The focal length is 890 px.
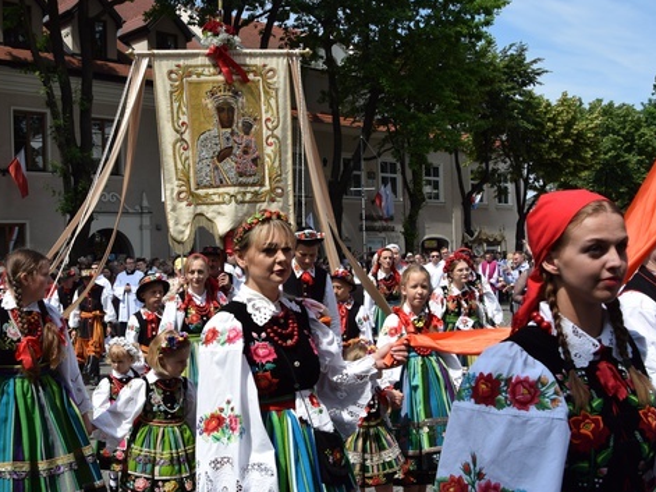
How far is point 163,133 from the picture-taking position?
745cm

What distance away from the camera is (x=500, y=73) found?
40.3 meters

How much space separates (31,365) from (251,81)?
3.48 m

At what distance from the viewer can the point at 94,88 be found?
92.1 feet

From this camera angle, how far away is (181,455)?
18.0ft

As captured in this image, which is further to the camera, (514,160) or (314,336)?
(514,160)

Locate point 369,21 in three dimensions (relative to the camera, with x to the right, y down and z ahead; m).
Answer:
(1.16, -6.35, 25.62)

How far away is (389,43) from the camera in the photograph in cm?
2662

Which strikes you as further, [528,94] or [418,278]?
[528,94]

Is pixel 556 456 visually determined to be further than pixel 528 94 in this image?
No

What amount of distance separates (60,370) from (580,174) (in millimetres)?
42572

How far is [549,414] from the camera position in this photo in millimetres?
2382

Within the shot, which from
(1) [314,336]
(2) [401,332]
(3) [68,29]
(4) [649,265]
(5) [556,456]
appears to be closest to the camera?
(5) [556,456]

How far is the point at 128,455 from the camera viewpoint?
5.53 meters

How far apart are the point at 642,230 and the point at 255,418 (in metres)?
1.64

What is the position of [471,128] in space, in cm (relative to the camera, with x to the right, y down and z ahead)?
(522, -427, 3325)

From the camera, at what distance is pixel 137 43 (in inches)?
1219

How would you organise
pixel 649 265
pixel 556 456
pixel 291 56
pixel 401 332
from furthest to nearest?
pixel 291 56, pixel 401 332, pixel 649 265, pixel 556 456

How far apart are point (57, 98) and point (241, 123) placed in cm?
2133

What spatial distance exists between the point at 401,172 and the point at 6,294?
111ft

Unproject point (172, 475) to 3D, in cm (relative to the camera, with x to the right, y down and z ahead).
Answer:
(-96, 142, 536)

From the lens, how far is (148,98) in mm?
29214

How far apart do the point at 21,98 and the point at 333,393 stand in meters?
24.7
